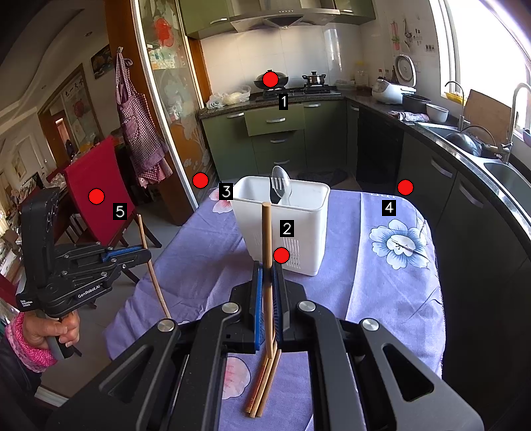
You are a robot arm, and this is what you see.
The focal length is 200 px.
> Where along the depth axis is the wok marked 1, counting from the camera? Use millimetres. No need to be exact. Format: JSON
{"estimate_mm": 1491}
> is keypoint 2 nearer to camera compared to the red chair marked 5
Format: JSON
{"estimate": true}
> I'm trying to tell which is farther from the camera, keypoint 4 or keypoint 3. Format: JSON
{"estimate": "keypoint 3"}
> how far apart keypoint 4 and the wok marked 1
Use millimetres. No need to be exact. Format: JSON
{"estimate_mm": 1402}
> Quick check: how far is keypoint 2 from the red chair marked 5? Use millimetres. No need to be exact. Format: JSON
{"estimate_mm": 1182}
